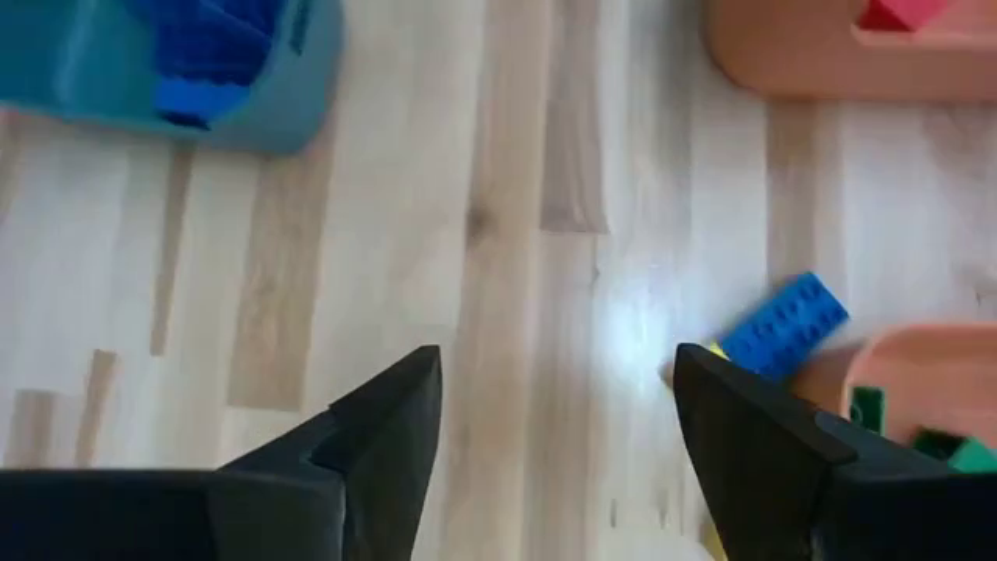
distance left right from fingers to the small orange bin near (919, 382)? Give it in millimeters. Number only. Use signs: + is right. 212
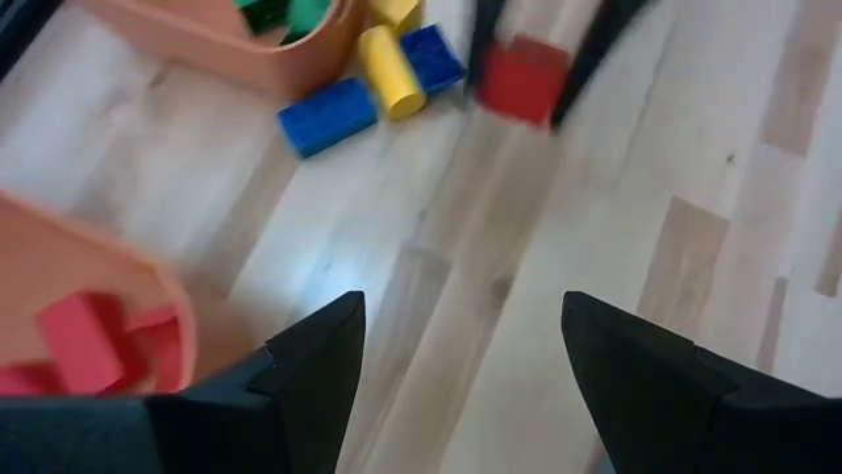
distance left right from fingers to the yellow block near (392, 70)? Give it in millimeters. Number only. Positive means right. -34
